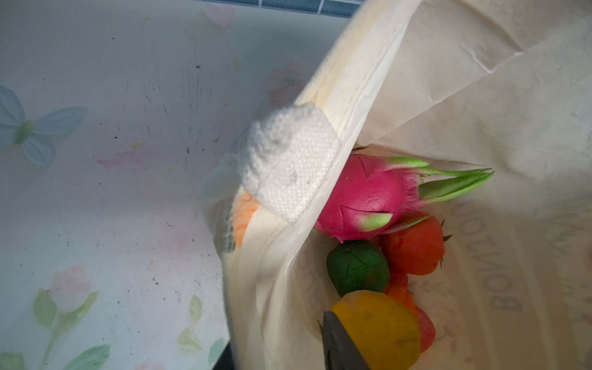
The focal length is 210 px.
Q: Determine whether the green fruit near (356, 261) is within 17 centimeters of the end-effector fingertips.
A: yes
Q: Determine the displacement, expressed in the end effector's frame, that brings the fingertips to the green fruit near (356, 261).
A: right 6.6 centimeters / down 4.9 centimeters / forward 9.0 centimeters
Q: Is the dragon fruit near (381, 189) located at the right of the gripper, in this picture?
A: yes
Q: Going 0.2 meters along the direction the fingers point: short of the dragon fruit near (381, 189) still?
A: no
